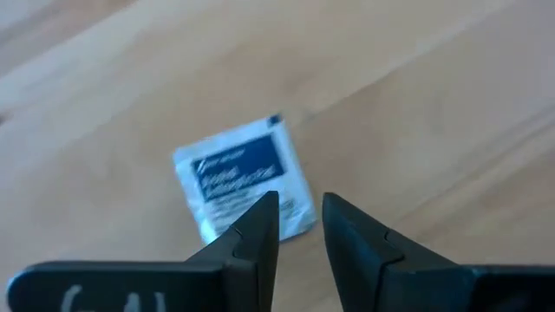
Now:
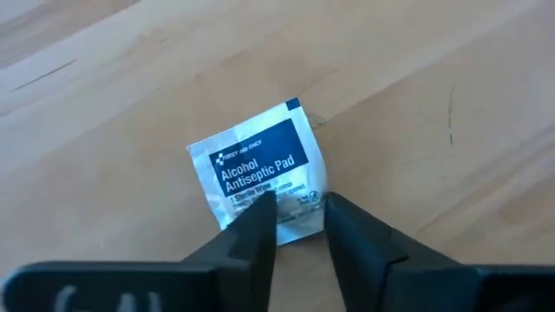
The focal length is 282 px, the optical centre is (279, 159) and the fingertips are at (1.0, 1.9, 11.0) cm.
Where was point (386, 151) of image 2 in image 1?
[376, 139]
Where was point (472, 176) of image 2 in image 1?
[463, 160]
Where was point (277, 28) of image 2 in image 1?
[269, 25]
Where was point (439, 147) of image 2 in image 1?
[431, 133]
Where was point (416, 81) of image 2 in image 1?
[408, 71]
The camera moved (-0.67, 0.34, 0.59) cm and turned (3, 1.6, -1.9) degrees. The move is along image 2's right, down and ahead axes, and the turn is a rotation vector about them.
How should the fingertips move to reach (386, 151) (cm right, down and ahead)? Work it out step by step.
Match in image 1: (376, 139)
Lens distortion: small
Corrected for the turn = (376, 139) rotated by (-3, -1.6, 1.9) degrees = (367, 157)
Shift in x = 367 - 386 = -19 px
Pixels from centre = 367 - 279 = 88 px
Depth = (focal length · move right - pixels from centre · move ahead) / shift = (282 · (-0.67) - 88 · 0.59) / (-19) = (-188.94 - 51.92) / (-19) = -240.86 / (-19) = 12.7 cm
Right of the camera = (x - centre x) · depth / focal length = (386 - 279) · 12.7 / 282 = 4.8 cm
Down from the camera = (y - centre y) · depth / focal length = (151 - 159) · 12.7 / 282 = -0.4 cm
Offset = (right, down, depth) - fingertips = (4.8, -0.4, 12.7) - (1.0, 1.9, 11.0) = (3.8, -2.3, 1.7) cm
If I closed now, would that point be between the fingertips? no
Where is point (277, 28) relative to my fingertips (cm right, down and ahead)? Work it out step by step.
Match in image 1: (269, 25)
Lens distortion: small, but the parallax is too slight for a reliable depth
Estimated depth ≈ 14.0 cm
Right of the camera = (x - centre x) · depth / focal length = (277 - 279) · 14.0 / 282 = -0.1 cm
Down from the camera = (y - centre y) · depth / focal length = (28 - 159) · 14.0 / 282 = -6.5 cm
Offset = (right, down, depth) - fingertips = (-0.1, -6.5, 14.0) - (1.0, 1.9, 11.0) = (-1.1, -8.4, 3.0) cm
If I closed now, would that point be between the fingertips? no
